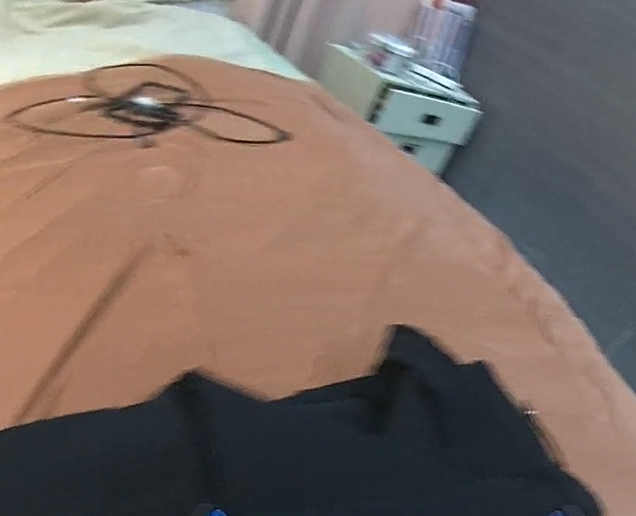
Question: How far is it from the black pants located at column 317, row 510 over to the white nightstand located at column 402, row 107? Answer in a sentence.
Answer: It's about 1.278 m.

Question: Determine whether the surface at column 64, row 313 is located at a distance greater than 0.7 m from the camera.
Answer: No.

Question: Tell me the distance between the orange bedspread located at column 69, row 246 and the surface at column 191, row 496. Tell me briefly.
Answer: roughly 0.263 m

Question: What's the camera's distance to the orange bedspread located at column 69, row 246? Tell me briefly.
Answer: Approximately 0.387 m.

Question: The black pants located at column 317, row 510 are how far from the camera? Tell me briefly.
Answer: Close to 0.235 m.

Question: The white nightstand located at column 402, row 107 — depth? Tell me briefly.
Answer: Maybe 1.345 m.

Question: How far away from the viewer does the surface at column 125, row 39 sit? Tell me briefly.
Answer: Roughly 0.864 m from the viewpoint.

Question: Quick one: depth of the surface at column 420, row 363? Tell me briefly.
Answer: Estimated at 0.322 m.

